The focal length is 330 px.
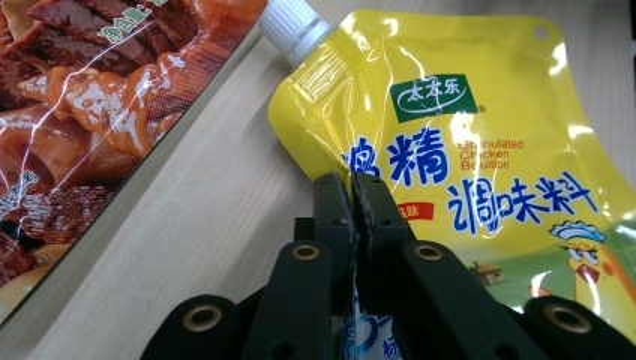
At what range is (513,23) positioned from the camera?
0.477 feet

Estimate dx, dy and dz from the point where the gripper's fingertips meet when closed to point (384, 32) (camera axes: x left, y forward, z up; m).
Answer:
(-0.016, 0.013, 0.065)

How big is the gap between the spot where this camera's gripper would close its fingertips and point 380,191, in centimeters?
2.8

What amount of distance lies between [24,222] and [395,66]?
0.127 metres

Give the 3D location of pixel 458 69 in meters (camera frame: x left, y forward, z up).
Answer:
(-0.053, 0.123, 0.042)

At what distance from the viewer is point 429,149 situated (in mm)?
103

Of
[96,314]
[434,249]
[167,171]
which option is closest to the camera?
[434,249]

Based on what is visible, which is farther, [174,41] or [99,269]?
[174,41]

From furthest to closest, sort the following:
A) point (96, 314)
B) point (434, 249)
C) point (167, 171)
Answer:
1. point (167, 171)
2. point (96, 314)
3. point (434, 249)

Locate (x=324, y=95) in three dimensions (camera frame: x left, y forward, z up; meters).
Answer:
(-0.002, 0.102, 0.027)

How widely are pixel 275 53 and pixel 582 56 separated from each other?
0.182 m

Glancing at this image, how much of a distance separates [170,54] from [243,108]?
3.4 centimetres

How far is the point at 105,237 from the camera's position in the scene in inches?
3.95

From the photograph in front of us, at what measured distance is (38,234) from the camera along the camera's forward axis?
8.9 cm

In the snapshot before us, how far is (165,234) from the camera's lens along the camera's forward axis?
104mm

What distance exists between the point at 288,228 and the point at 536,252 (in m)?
0.075

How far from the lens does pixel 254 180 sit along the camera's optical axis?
0.118 m

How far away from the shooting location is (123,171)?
102 millimetres

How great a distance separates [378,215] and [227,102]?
82 millimetres

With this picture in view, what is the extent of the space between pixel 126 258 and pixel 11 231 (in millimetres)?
29

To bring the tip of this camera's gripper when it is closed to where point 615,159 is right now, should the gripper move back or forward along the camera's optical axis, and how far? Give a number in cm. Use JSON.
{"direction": "forward", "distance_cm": 4.7}

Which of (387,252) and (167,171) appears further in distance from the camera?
(167,171)

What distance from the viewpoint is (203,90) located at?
0.418 ft

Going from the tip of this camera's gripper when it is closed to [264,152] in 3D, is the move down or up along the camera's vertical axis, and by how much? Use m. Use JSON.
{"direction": "up", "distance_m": 0.018}

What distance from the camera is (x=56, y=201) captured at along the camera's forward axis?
0.094 meters

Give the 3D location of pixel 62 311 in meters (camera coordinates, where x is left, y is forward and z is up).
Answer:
(0.072, 0.090, -0.037)

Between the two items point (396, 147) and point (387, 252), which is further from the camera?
point (396, 147)
